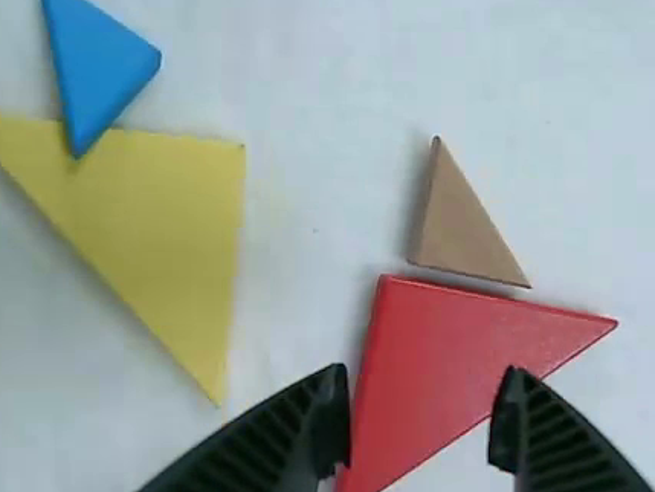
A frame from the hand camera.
10cm — is pixel x=151, y=84 closer than that to the camera? Yes or no?
no
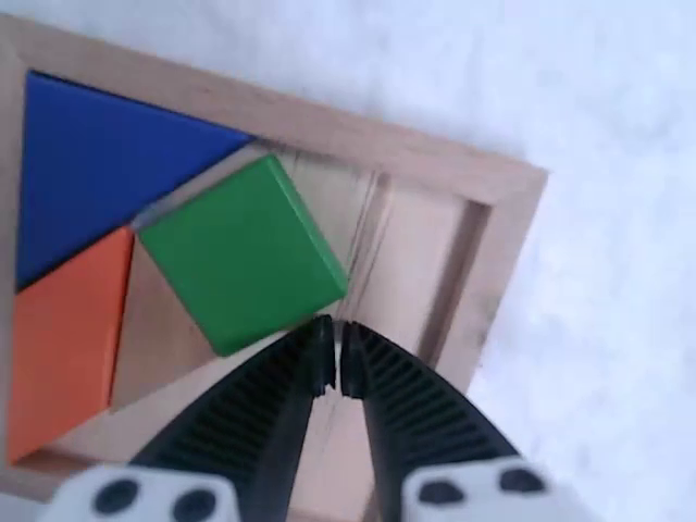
20cm — is pixel x=88, y=52 closer than that to the camera? Yes or no?
yes
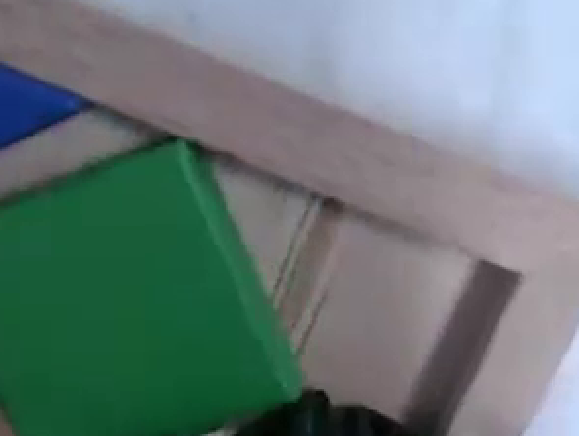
20cm — is pixel x=50, y=254 closer than that to the camera? Yes or no?
yes
